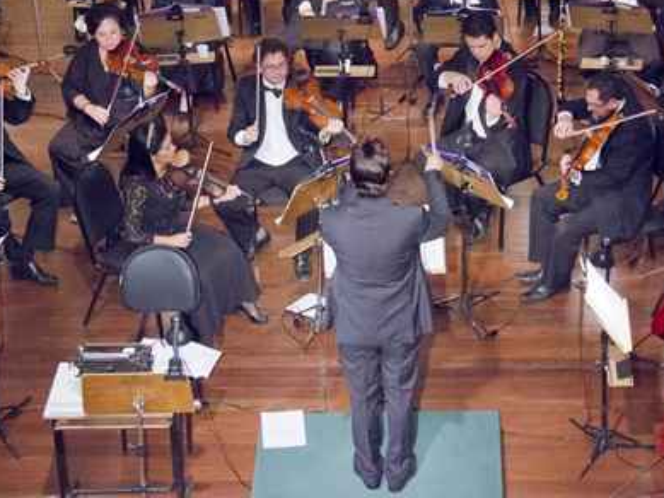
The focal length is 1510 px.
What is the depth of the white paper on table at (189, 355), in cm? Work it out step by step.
Edges: (142, 342), (221, 355)
Real size ≈ 34.3 cm
Size in the image = √((221 - 142)² + (355 - 342)²) = 80 px
Distance from the camera = focal length × real size / size in the image = 1510 × 34.3 / 80 = 647.4 cm
